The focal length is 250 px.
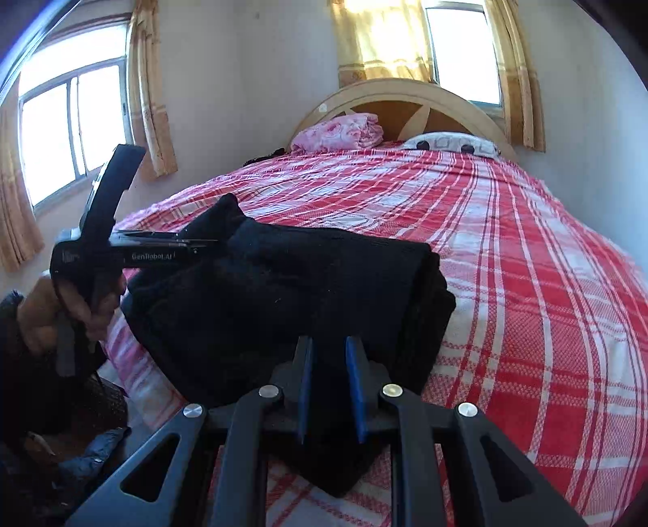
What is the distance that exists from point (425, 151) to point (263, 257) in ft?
4.345

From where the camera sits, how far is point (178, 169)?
1639mm

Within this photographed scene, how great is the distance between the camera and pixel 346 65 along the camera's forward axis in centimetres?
141.0

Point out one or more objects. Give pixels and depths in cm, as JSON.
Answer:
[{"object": "bed", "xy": [527, 284], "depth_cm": 16.6}]

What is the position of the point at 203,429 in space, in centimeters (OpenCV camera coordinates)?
(-3.5, 4.3, 5.6)

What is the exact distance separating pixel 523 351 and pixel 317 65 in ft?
7.649

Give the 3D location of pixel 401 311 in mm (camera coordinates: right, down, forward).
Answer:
(36, 16, 117)

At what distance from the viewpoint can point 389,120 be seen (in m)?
1.519

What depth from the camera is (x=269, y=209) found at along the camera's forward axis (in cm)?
43.3

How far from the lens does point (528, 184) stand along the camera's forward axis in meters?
0.634

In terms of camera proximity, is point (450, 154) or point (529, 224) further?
point (450, 154)

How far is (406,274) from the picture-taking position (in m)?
0.126

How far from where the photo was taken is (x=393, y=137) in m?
1.585

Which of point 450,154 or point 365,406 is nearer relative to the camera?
point 365,406

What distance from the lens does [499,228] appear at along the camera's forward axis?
0.296 m

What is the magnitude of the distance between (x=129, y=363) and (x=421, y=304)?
25.3cm

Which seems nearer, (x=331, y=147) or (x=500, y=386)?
(x=500, y=386)

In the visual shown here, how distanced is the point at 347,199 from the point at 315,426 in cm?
43.2
